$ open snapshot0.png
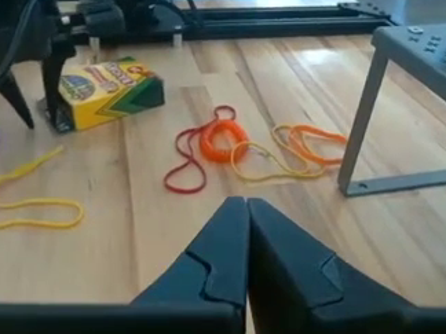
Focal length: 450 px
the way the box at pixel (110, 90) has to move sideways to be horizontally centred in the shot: right.
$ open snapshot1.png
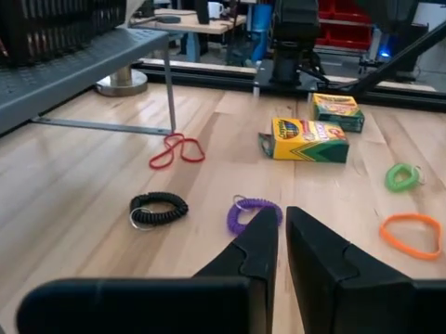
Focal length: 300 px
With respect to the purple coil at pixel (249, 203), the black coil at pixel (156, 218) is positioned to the left in the frame.
